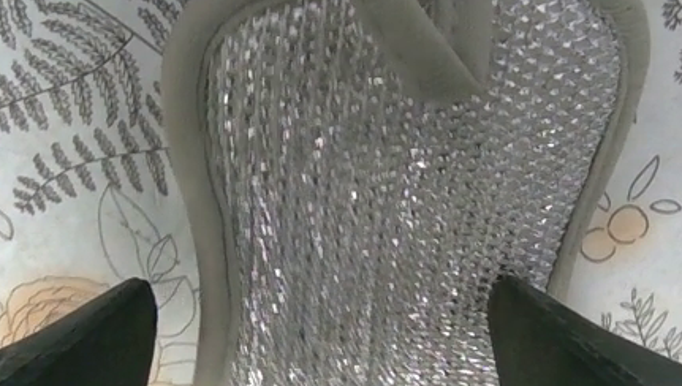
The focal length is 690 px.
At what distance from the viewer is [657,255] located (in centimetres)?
15.9

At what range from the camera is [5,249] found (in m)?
0.156

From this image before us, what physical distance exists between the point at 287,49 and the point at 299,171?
0.97 inches

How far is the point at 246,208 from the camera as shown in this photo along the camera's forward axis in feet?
0.471

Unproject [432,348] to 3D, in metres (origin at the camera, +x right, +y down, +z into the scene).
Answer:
(0.021, 0.036, 0.157)

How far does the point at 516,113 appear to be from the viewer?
13.8cm

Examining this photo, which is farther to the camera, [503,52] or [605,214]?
[605,214]

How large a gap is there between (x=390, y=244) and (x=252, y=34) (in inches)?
2.04

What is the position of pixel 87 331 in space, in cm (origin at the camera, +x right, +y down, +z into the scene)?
(-4.1, 2.2, 10.8)

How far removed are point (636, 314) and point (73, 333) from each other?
12.8 centimetres

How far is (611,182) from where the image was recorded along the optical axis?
152 mm

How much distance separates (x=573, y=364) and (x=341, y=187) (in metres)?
0.060

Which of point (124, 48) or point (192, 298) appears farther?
point (192, 298)

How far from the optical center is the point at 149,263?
0.518ft

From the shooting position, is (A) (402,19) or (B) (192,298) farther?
(B) (192,298)

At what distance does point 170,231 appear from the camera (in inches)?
6.11

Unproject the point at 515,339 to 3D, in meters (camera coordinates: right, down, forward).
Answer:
(0.033, 0.028, 0.130)

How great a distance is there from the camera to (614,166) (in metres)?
0.151

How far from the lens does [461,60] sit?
131 mm

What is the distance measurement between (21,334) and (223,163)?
2.82 inches
